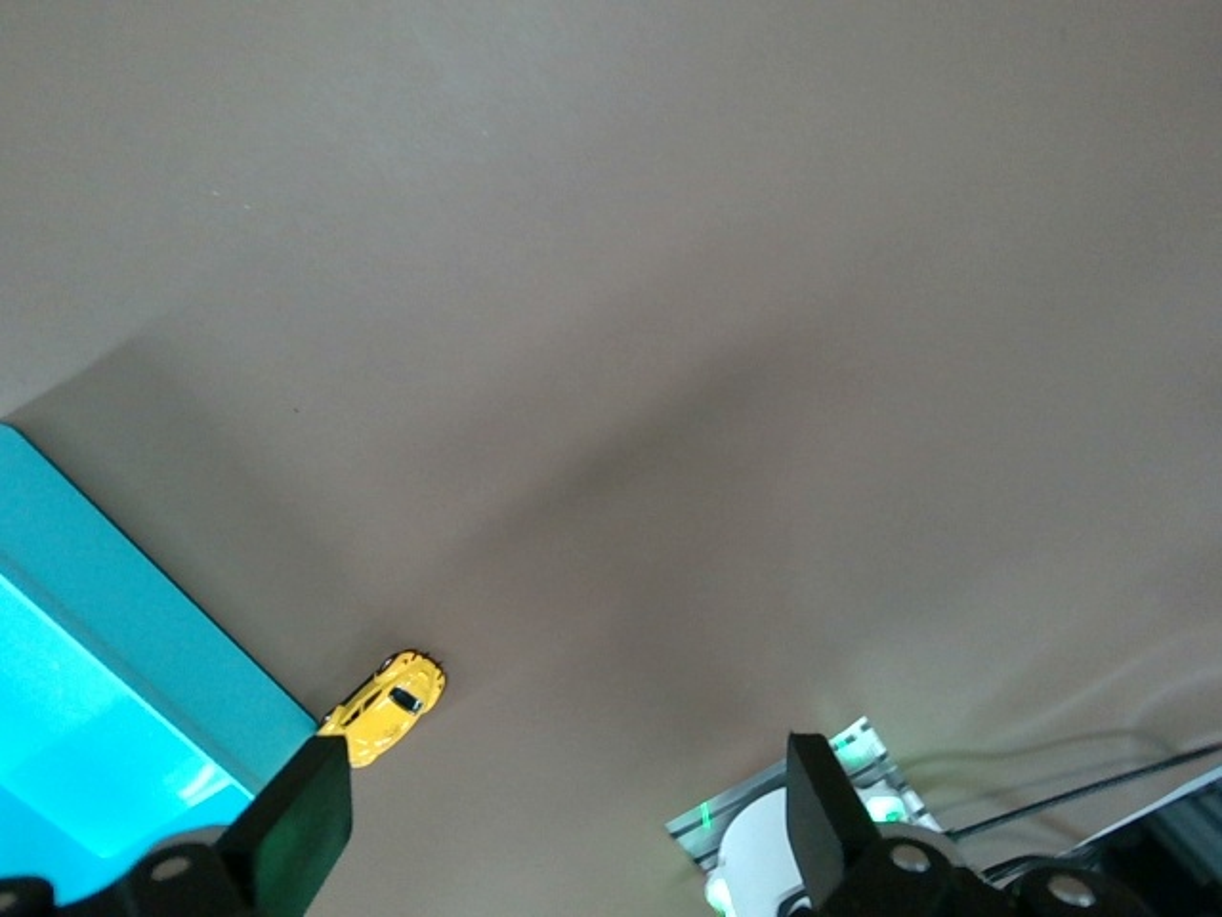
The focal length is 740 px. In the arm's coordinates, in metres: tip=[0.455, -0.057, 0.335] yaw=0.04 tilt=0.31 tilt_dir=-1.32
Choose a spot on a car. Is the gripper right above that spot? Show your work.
Car: pixel (386, 705)
Spot straight below the gripper: (563, 361)
Error right in the image ≈ -0.135 m
Error up in the image ≈ -0.234 m
Image right, in the arm's axes = (cos(yaw), sin(yaw)) = (cos(0.04), sin(0.04)) = (0.999, 0.040)
Image up, in the arm's axes = (-sin(yaw), cos(yaw)) = (-0.040, 0.999)
Move = error right × image right + error up × image up = -0.135 × (0.999, 0.040) + (-0.234) × (-0.040, 0.999) = (-0.126, -0.239) m
New position = tip + move = (0.455, -0.057) + (-0.126, -0.239) = (0.329, -0.296) m
Distance to move = √((-0.126)² + (-0.239)²) = 0.270 m
Lined up (within 0.02 m)? 0.270 ≥ 0.02, so no
